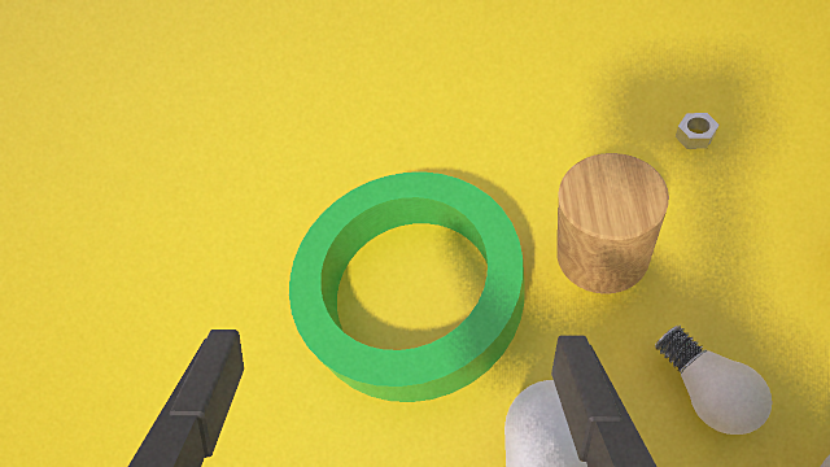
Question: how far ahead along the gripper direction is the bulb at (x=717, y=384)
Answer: 5.6 centimetres

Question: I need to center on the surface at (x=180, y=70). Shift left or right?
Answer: Left

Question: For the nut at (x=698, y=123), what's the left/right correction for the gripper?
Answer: Right 14.8 centimetres

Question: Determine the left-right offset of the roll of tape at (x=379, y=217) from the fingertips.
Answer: Left 1.3 centimetres

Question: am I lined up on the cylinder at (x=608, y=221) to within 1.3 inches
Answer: Nope

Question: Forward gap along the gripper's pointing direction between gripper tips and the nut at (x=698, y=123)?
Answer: 18.0 centimetres

